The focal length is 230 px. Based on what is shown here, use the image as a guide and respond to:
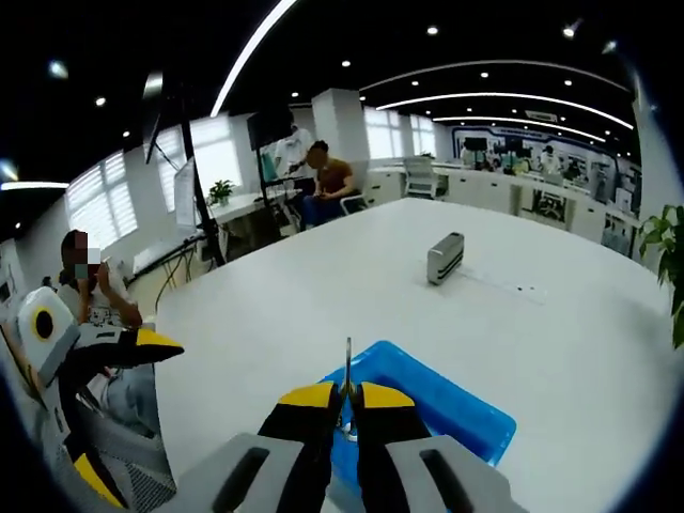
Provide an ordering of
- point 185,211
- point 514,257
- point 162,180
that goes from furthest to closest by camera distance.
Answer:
1. point 162,180
2. point 185,211
3. point 514,257

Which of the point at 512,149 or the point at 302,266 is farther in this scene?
the point at 512,149

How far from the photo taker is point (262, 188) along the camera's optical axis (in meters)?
1.682

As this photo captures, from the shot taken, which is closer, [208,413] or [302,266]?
[208,413]

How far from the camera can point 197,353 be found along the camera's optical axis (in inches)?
11.98

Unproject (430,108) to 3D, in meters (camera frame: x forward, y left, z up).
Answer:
(4.582, -2.282, 4.436)

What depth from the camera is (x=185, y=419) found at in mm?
192

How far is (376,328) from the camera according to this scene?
1.057 feet

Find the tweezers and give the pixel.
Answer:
(347, 369)

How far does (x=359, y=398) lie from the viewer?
0.281 feet

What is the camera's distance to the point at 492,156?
4298 mm

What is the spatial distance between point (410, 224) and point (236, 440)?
0.736 metres

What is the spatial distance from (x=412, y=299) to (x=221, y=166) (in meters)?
4.265

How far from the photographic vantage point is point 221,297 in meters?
0.457

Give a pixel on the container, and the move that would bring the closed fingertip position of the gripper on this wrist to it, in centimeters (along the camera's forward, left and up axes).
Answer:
[449, 410], offset (3.0, -8.7, -5.9)

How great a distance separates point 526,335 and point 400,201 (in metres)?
0.901

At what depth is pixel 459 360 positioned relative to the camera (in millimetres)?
244

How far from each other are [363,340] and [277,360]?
0.124 metres

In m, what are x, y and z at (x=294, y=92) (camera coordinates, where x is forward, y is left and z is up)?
(3.108, 0.939, 3.335)
